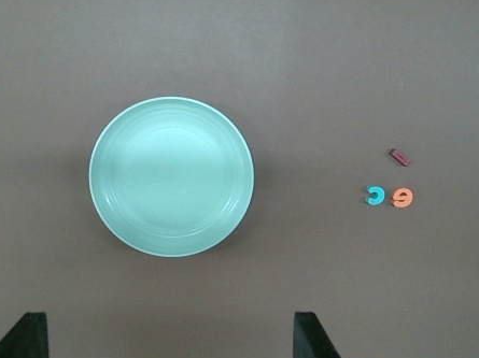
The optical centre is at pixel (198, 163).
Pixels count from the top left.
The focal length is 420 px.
(1) I need the 3D location of the orange letter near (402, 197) in the camera's coordinate frame (x right, y up, z backward). What is it in millimeters?
Solution: (260, -43, -530)
